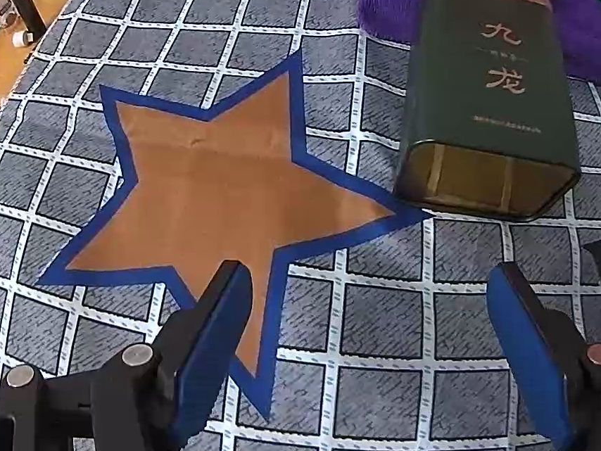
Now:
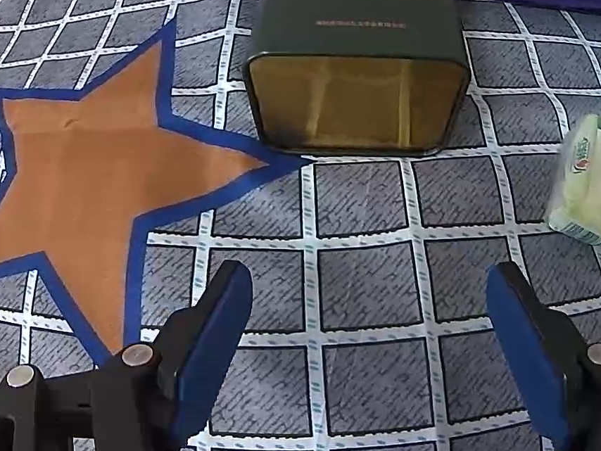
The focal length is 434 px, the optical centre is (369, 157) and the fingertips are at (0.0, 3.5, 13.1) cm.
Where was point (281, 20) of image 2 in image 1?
[440, 105]
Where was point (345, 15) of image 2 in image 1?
[494, 113]
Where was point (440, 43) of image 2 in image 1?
[563, 150]
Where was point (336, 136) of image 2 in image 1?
[451, 195]
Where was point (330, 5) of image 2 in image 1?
[482, 100]
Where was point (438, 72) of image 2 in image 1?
[556, 170]
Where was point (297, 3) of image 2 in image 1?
[454, 92]
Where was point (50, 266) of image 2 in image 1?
[180, 281]
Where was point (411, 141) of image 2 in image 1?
[509, 208]
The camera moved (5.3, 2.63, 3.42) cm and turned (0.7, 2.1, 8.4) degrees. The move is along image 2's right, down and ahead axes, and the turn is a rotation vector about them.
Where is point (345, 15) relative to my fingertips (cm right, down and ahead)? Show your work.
Match in image 1: (494, 113)
Lens distortion: small
Corrected for the turn = (494, 113) rotated by (-0.7, -2.1, -8.4) degrees = (470, 102)
Shift in x = 470 - 345 = 125 px
Pixels from centre = 470 - 369 = 101 px
Depth = (focal length · move right - pixels from centre · move ahead) / shift = (434 · 5.3 - 101 · 3.42) / 125 = (2300.2 - 345.42) / 125 = 1954.78 / 125 = 15.6 cm
Right of the camera ≈ -0.9 cm
Down from the camera ≈ -5.3 cm
From the fingertips = (right, down, depth) - fingertips = (-0.9, -5.3, 15.6) - (0.0, 3.5, 13.1) = (-0.9, -8.8, 2.5) cm
Between the fingers? no
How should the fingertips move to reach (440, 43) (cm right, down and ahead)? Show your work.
Match in image 1: (563, 150)
Lens distortion: too large to triangulate
Depth by eye ≈ 14.4 cm
Right of the camera ≈ 2.5 cm
Down from the camera ≈ -3.9 cm
From the fingertips = (right, down, depth) - fingertips = (2.5, -3.9, 14.4) - (0.0, 3.5, 13.1) = (2.5, -7.4, 1.3) cm
Between the fingers? no
